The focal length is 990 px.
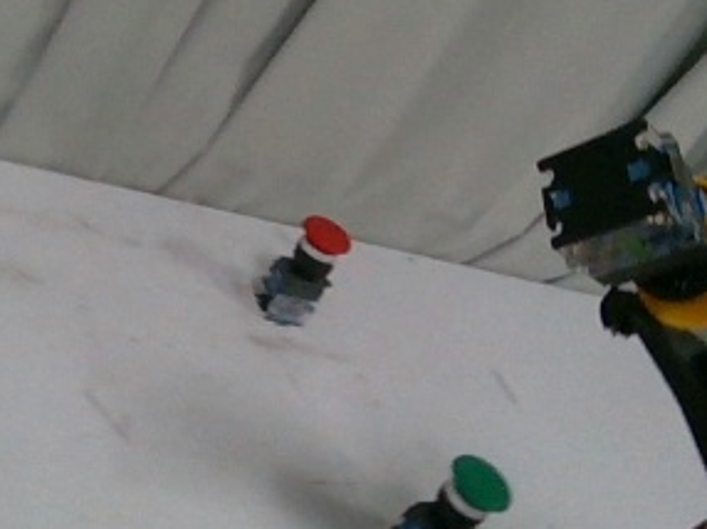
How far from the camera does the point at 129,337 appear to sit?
23.66 inches

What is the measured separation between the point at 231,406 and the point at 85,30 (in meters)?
0.251

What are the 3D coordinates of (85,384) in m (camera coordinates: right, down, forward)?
(-0.153, 0.068, 0.548)

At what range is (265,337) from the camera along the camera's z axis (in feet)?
2.243

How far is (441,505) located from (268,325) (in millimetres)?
199

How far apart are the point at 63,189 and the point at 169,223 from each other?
8.5cm

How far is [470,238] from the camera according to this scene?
2.984ft

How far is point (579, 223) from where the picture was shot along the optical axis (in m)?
0.271

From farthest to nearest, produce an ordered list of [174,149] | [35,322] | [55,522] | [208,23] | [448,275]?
[448,275], [174,149], [208,23], [35,322], [55,522]

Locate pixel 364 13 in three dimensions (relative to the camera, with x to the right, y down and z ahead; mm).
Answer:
(6, -171, 678)

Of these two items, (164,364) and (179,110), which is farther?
(179,110)

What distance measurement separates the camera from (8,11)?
1.908 feet

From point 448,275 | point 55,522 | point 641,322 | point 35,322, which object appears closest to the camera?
point 641,322

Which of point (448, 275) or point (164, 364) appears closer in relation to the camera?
point (164, 364)

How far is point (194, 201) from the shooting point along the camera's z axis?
2.500 ft

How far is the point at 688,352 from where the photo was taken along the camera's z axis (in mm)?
335

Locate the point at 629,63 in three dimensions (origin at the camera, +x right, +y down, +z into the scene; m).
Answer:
(0.217, -0.161, 0.820)

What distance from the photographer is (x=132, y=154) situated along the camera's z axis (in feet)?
2.303

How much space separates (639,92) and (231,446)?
18.91 inches

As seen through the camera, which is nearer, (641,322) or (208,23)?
(641,322)

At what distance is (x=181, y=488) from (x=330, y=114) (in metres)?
0.322

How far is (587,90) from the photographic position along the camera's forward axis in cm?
82.5

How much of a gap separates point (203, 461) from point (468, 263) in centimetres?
44.7
